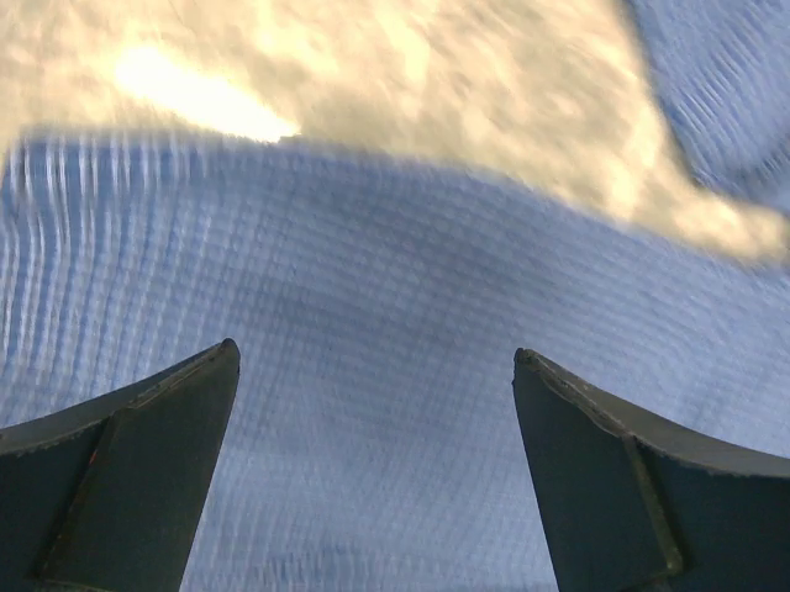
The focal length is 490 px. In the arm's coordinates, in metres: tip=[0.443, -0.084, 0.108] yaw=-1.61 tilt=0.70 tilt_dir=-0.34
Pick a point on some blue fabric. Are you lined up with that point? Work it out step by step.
Blue fabric: pixel (379, 286)
Where the gripper would land if lowered straight down: (337, 296)
Gap right in the picture ≈ 0.021 m
Gap up in the picture ≈ 0.004 m
Picture right, in the arm's axes = (cos(yaw), sin(yaw)) = (cos(-1.61), sin(-1.61)) = (-0.039, -0.999)
Picture up, in the arm's axes = (-sin(yaw), cos(yaw)) = (0.999, -0.039)
Move = gap right · picture right + gap up · picture up = 0.021 · (-0.039, -0.999) + 0.004 · (0.999, -0.039) = (0.003, -0.021) m
New position = tip + move = (0.443, -0.084) + (0.003, -0.021) = (0.446, -0.105) m
Distance to move = √(0.003² + (-0.021)²) = 0.021 m
Lined up (within 0.02 m)? 0.021 ≥ 0.02, so no
